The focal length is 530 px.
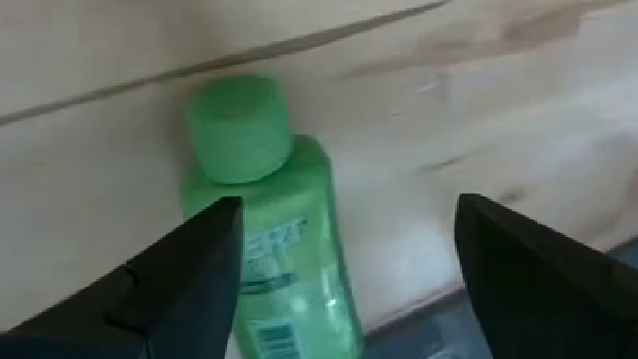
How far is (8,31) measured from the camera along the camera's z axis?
0.342 feet

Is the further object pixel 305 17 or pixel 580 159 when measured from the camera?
pixel 580 159

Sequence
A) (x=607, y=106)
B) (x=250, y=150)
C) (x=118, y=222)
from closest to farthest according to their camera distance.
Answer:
(x=250, y=150) < (x=118, y=222) < (x=607, y=106)

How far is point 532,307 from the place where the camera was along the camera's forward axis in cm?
8.1

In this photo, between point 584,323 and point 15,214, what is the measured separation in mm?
122

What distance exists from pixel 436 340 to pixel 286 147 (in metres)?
0.12

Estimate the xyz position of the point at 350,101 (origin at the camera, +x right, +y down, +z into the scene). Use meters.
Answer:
(0.009, -0.022, 0.148)

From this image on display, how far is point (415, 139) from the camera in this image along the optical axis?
0.17 m

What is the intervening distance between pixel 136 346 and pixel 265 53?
3.46 inches

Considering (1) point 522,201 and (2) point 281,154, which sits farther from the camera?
(1) point 522,201

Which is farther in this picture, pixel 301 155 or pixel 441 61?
pixel 441 61

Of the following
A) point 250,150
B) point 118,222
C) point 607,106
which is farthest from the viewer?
point 607,106

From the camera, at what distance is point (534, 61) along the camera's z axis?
169 millimetres

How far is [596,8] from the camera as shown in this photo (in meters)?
0.17

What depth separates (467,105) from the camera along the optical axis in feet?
0.55

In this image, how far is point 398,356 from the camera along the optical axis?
8.02 inches

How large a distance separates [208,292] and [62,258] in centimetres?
7.7

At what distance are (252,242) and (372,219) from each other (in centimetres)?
6.5

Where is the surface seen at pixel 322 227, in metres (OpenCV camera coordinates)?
(0.001, 0.011, 0.130)

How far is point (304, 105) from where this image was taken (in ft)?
0.47

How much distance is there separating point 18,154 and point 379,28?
9.3 centimetres

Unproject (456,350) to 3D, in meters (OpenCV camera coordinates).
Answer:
(0.050, 0.062, 0.202)

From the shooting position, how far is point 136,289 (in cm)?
6.8
